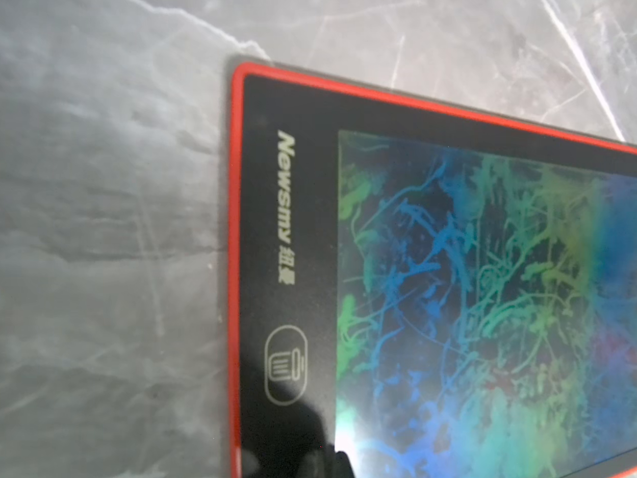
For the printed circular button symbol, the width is 12 millimeters.
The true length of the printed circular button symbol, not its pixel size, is 21 millimeters.
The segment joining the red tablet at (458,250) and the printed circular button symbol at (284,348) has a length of 65 millimeters.
